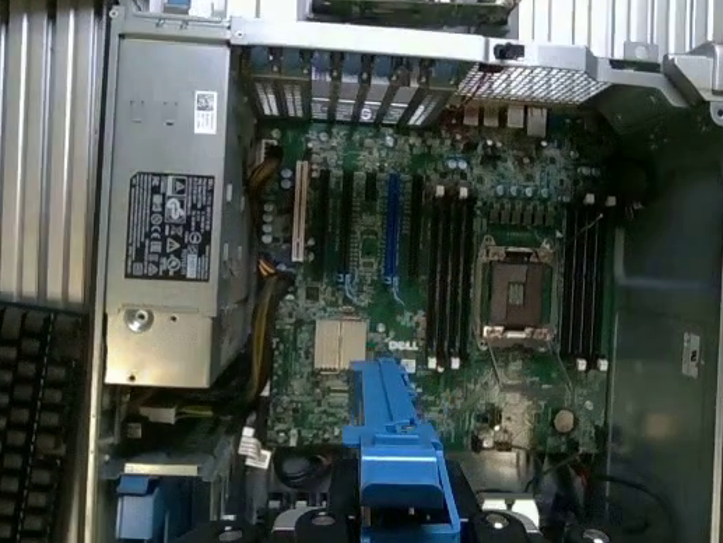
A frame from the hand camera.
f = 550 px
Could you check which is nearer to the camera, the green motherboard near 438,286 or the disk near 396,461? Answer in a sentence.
Checking the green motherboard near 438,286 against the disk near 396,461, the one with less depth is the disk.
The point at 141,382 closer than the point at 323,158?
Yes
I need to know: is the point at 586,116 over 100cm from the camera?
No
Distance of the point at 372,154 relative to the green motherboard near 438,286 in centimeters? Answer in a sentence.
The Euclidean distance from the green motherboard near 438,286 to the point at 372,154 measures 13.1cm.
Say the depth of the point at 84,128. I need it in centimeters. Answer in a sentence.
The camera sees the point at 84,128 at a depth of 48.5cm.
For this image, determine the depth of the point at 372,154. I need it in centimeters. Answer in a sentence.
The image puts the point at 372,154 at a depth of 48.8cm.
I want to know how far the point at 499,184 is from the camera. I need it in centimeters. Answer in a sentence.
From the viewpoint of this photo, the point at 499,184 is 49.8cm away.
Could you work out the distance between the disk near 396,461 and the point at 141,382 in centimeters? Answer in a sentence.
The 3D distance between the disk near 396,461 and the point at 141,382 comes to 26.0cm.
